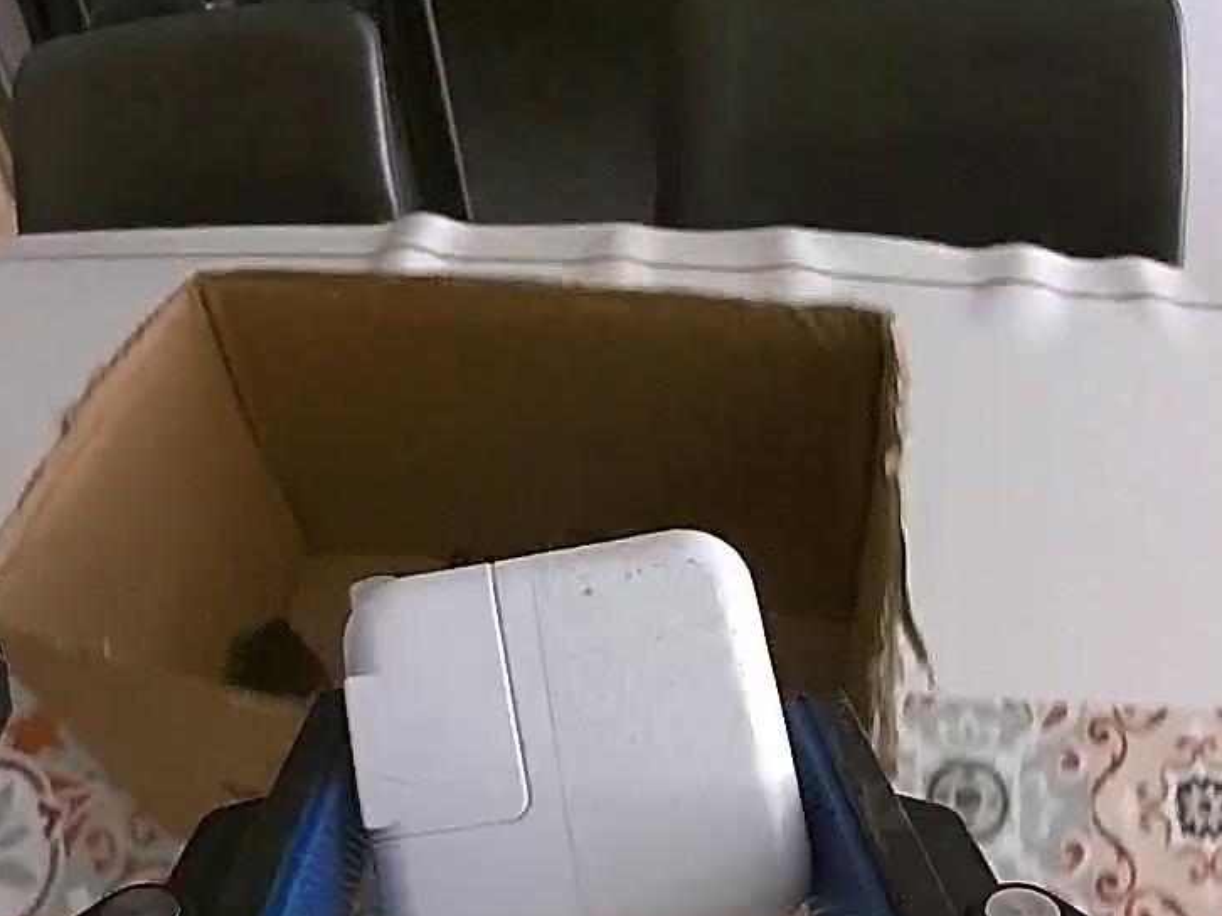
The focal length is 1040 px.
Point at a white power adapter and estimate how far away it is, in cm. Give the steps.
Location: (576, 766)
Opposite edges: (361, 797), (784, 724)
Span in pixels = √((784 - 361)² + (797 - 724)²) = 429 px
Actual span ≈ 4.1 cm
Depth = focal length · actual span / span in pixels = 1040 · 4.1 / 429 = 9.9 cm
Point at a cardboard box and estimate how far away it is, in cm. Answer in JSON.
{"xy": [286, 440], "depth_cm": 38.3}
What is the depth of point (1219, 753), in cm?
32.3
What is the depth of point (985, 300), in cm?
52.3
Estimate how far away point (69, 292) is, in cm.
64.8
